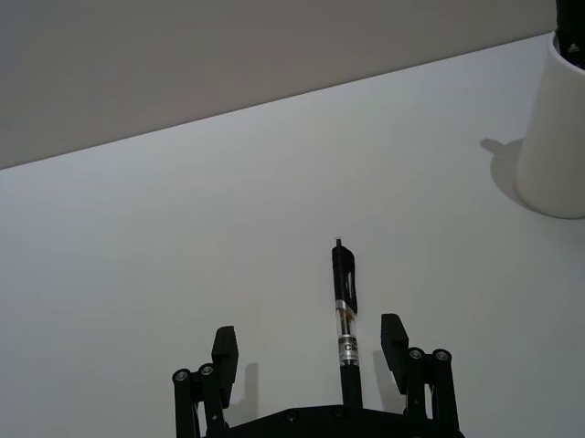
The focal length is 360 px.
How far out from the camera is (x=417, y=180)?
29.9 cm

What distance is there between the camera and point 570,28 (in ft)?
0.658

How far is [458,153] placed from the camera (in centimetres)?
31.2

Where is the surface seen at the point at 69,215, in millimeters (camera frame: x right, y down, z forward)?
(-206, 2, 327)

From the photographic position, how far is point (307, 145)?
346 mm

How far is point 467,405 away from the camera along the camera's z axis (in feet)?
0.623

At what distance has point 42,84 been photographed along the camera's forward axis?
33.8cm

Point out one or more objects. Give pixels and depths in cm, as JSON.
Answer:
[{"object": "black pen", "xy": [343, 315], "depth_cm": 22.5}]

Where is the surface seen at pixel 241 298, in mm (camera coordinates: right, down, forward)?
(-36, 60, 252)

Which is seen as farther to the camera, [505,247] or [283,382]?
[505,247]

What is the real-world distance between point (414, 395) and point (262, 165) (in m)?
0.240

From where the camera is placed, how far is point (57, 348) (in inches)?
9.77

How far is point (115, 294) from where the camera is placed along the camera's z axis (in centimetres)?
26.9

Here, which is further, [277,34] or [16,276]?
[277,34]

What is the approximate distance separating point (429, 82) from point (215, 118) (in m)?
0.234

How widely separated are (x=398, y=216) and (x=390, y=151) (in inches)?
3.01

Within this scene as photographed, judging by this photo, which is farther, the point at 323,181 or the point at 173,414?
the point at 323,181
